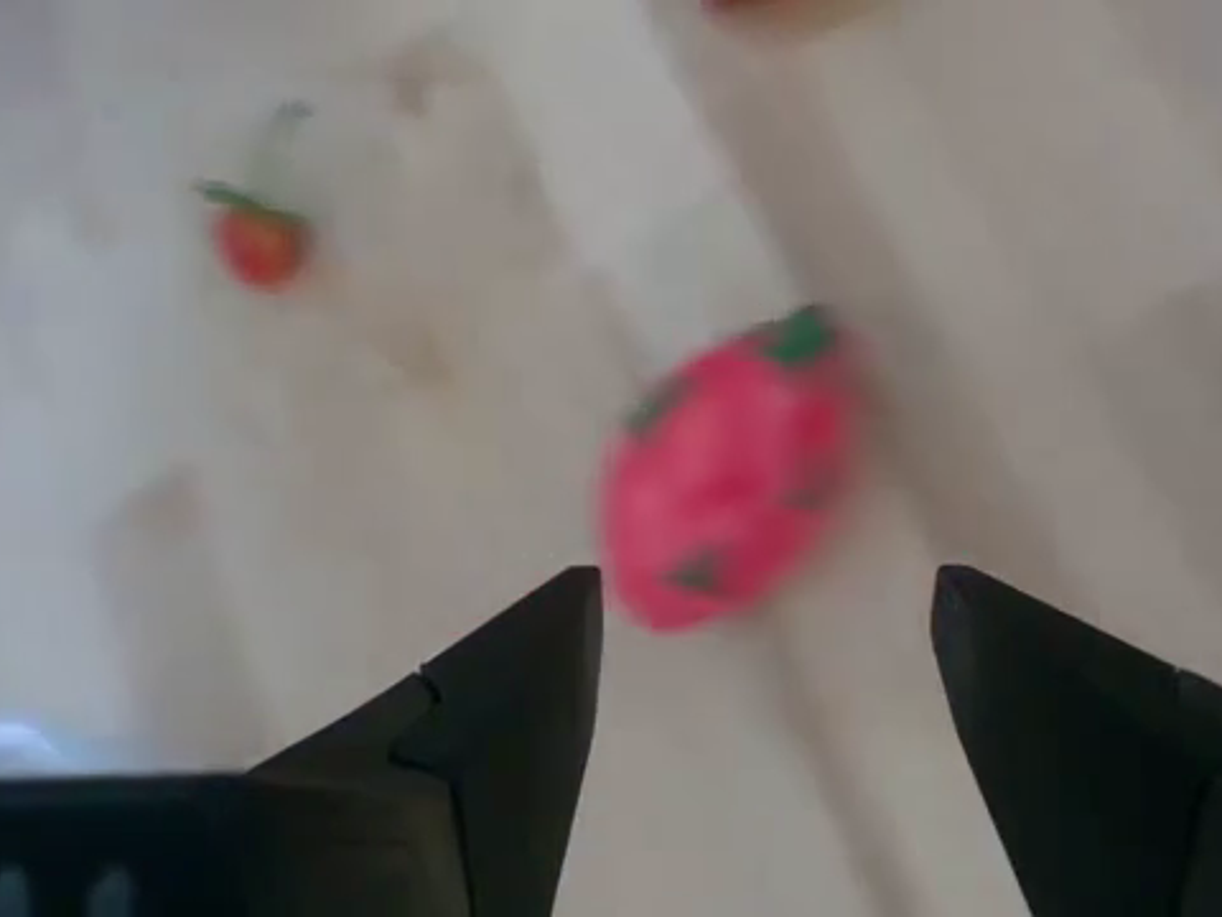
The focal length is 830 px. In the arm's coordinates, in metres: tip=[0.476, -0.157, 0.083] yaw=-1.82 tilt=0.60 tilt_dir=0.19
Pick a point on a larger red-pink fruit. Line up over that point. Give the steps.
Larger red-pink fruit: pixel (724, 497)
Going straight down, the gripper lands at: (847, 614)
Gap right in the image ~ -0.017 m
Gap up in the image ~ 0.022 m
Image right, in the arm's axes = (cos(yaw), sin(yaw)) = (cos(-1.82), sin(-1.82)) = (-0.247, -0.969)
Image up, in the arm's axes = (-sin(yaw), cos(yaw)) = (0.969, -0.247)
Move = gap right * image right + gap up * image up = -0.017 * (-0.247, -0.969) + 0.022 * (0.969, -0.247) = (0.026, 0.011) m
New position = tip + move = (0.476, -0.157) + (0.026, 0.011) = (0.502, -0.146) m
Distance to move = sqrt(0.026**2 + 0.011**2) = 0.028 m
Lined up to begin with (within 0.02 m)? 0.028 >= 0.02, so no
